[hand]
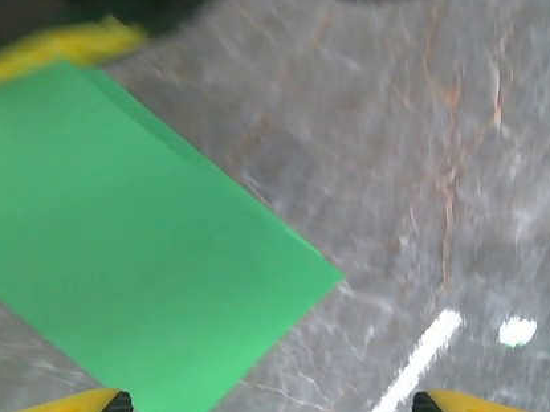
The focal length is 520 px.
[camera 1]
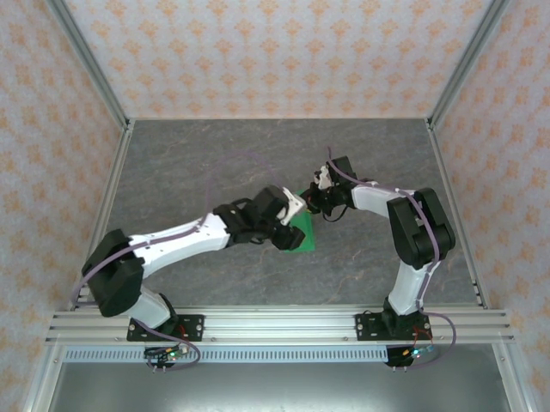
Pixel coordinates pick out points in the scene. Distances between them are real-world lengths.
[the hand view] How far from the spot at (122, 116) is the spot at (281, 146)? Best guess: 9.3 cm.
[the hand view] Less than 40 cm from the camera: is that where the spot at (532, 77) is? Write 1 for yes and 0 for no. 1
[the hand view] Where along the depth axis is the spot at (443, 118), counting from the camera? Depth: 25.4 cm.
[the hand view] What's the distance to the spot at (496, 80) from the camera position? About 26.6 cm from the camera.
